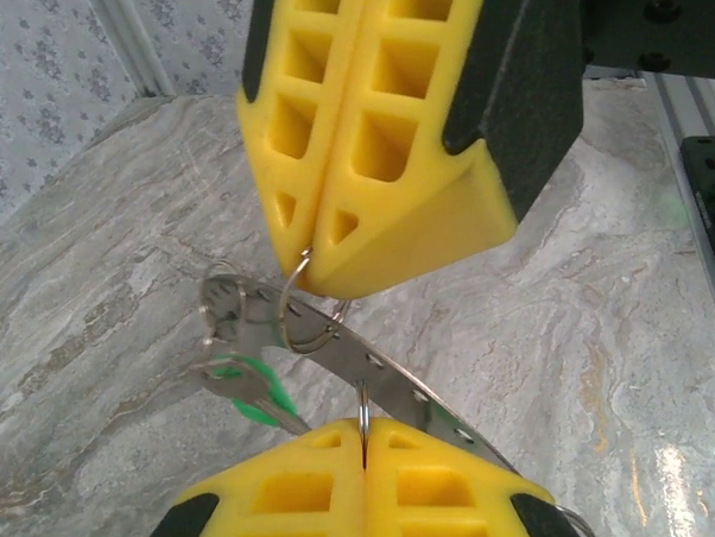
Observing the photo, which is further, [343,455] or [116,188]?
[116,188]

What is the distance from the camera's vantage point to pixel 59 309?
1.407ft

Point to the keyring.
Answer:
(285, 304)

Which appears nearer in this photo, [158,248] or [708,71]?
[708,71]

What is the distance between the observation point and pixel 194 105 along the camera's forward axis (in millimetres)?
678

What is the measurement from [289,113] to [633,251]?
36.2cm

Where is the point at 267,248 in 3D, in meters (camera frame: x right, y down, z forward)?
(-0.084, -0.018, 0.439)

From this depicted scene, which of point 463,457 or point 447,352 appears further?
point 447,352

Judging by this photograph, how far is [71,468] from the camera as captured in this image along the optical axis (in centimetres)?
31.7

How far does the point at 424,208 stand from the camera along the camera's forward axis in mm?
70

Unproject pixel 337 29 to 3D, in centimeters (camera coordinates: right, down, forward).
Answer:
(-0.3, -3.9, 7.5)

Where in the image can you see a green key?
(259, 399)

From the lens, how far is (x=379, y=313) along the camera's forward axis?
36.6cm

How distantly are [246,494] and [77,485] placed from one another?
32.0 centimetres

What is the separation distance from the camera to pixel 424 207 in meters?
0.070

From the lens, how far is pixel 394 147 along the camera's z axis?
0.081 meters

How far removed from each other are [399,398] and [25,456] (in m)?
0.354

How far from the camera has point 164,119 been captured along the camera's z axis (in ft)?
2.176

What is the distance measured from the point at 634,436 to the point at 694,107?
0.386m
